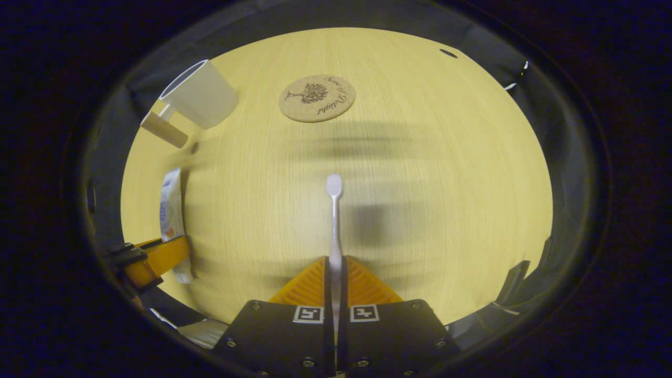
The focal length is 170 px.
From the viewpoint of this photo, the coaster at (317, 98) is 17.4 centimetres away.
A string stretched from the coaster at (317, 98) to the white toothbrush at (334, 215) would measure 16.0 centimetres.
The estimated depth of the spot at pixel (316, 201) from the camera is 16.1 centimetres.
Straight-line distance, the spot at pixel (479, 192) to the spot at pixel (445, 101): 14.8 centimetres.
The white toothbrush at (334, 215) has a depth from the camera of 15.6 centimetres.
